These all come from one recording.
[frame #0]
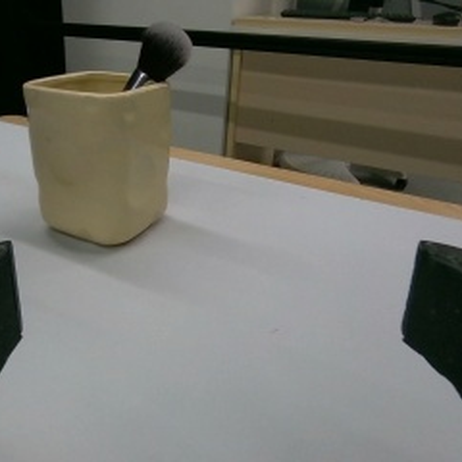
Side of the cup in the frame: left.
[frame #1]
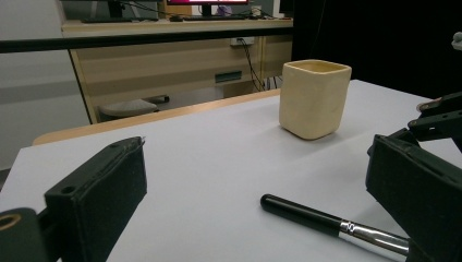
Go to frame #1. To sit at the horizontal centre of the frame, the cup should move left.
